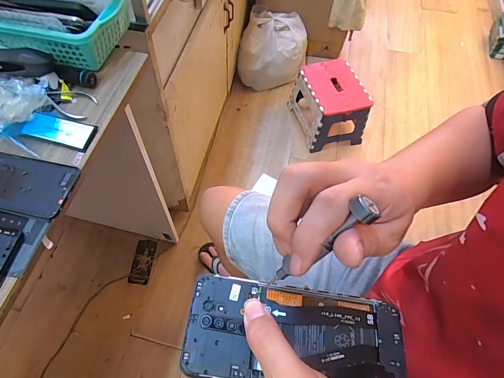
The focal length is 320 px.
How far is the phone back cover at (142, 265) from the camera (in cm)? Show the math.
Edges: (149, 239), (136, 285)
Real size ≈ 16.6 cm
Apparent size = √((149 − 136)² + (285 − 239)²) = 48 px
Distance = focal length × real size / apparent size = 320 × 16.6 / 48 = 110.7 cm
